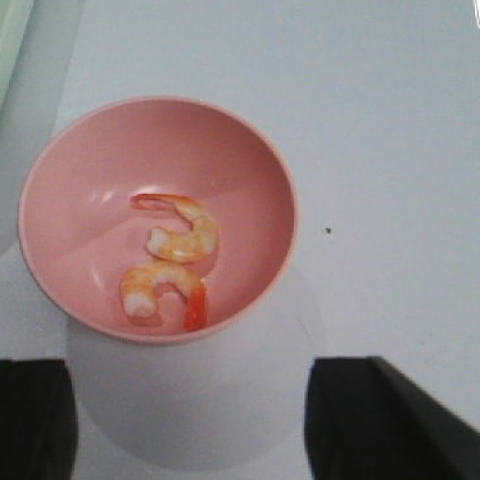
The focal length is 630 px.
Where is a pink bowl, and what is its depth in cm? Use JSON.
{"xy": [181, 146], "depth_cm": 35.1}
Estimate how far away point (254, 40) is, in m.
0.43
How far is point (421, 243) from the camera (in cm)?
36.3
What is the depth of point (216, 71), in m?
0.42
